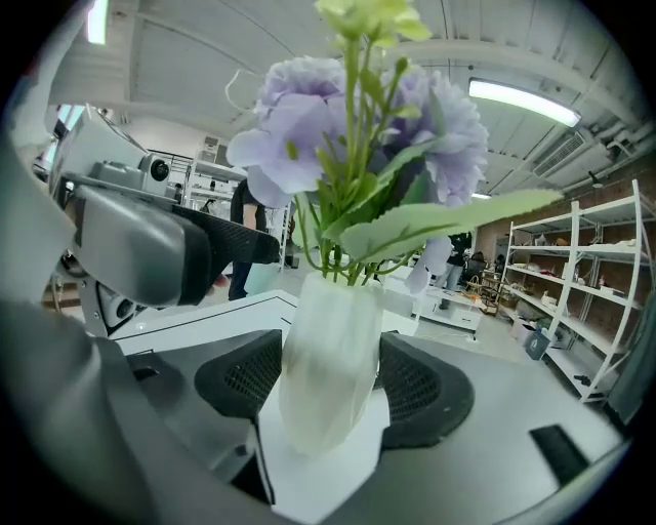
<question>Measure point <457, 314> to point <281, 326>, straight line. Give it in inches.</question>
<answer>94.2 inches</answer>
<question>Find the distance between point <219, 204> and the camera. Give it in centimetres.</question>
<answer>The depth is 235.4 centimetres.</answer>
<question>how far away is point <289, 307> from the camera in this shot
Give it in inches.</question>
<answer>About 17.7 inches from the camera.</answer>
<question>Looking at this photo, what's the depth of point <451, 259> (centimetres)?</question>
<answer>Around 204.9 centimetres.</answer>
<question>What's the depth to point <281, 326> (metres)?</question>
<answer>0.346 metres or so.</answer>
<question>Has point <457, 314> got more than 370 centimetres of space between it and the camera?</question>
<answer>no</answer>
